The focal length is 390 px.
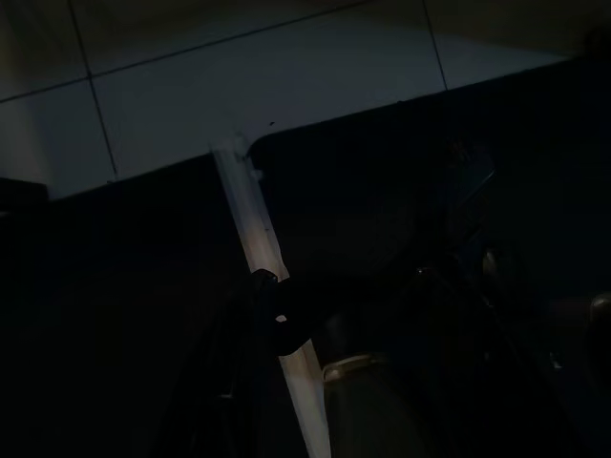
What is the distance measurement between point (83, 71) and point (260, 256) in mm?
451

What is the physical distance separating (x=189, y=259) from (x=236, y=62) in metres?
0.352

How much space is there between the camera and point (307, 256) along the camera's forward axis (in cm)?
67.6

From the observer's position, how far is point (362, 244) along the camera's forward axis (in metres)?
0.675

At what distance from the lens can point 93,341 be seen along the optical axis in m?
0.674

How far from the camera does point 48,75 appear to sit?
26.74 inches

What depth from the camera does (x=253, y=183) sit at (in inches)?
26.51

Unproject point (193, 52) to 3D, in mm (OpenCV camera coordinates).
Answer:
(-204, -306, 677)

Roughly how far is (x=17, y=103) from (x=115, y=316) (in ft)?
1.355

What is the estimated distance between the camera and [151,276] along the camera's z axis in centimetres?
67.4

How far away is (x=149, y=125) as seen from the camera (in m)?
0.676

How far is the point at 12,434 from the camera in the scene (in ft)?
2.209

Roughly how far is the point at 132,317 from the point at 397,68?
63.5 centimetres

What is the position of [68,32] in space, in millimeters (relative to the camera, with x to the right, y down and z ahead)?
(-426, -342, 680)

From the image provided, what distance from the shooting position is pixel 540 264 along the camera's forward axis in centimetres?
67.4

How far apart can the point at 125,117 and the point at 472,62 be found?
2.014ft

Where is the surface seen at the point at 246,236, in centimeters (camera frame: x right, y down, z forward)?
(-10.9, 1.6, 67.5)

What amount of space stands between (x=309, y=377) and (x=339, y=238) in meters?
0.250
